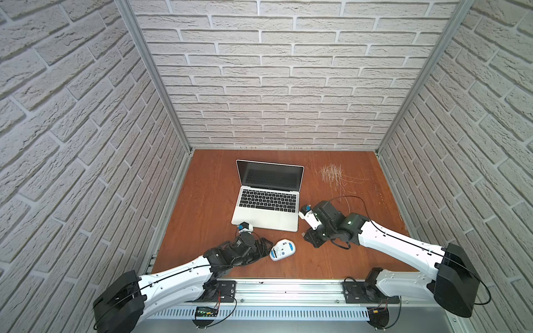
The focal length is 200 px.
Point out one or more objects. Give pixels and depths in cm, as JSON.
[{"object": "right round black connector", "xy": [379, 317], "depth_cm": 71.2}]
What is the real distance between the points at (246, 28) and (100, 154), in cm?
67.6
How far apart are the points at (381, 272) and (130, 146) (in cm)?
99.7
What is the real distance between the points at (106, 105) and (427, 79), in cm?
125.8
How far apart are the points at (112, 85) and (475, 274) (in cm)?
113.1
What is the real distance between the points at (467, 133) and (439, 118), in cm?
14.6
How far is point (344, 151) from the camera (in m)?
1.242
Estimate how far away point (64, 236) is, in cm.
52.7
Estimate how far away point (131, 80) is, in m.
0.770
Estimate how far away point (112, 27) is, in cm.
67.7
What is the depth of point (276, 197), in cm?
100.7
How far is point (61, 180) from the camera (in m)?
0.511
